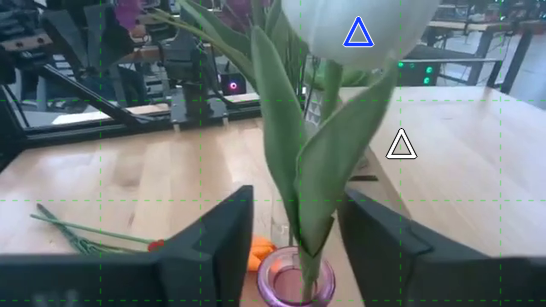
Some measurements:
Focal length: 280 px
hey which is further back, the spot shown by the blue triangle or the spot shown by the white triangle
the spot shown by the white triangle
